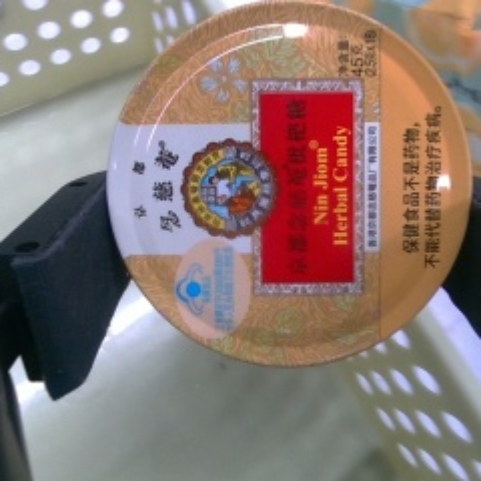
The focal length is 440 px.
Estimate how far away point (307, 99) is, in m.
0.076
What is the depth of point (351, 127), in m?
0.076
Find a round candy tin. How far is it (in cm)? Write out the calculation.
Pixel: (289, 171)
Endpoints: (109, 183), (469, 183)
Size in the image = 469 − 109 = 360 px
Real size ≈ 6.3 cm
Distance from the camera = focal length × real size / size in the image = 440 × 6.3 / 360 = 7.7 cm
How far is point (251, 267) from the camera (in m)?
0.076
